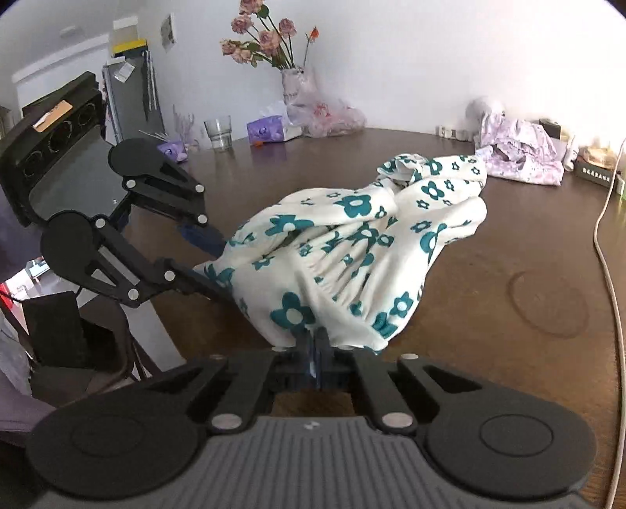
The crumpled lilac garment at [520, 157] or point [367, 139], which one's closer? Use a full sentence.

The nearer to the camera, of point [367, 139] and the crumpled lilac garment at [520, 157], is the crumpled lilac garment at [520, 157].

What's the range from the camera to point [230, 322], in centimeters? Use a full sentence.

The range from the camera to point [230, 322] is 20.6 cm.

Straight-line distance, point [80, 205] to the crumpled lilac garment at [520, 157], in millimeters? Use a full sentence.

The distance from point [80, 205] to the crumpled lilac garment at [520, 157] is 583 mm.

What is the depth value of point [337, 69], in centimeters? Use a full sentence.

The estimated depth of point [337, 69] from the camera is 82.9 cm.

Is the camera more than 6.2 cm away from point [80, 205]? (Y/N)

Y

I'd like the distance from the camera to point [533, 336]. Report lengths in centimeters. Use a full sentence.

From the lens, point [533, 336] is about 15.1 cm away.

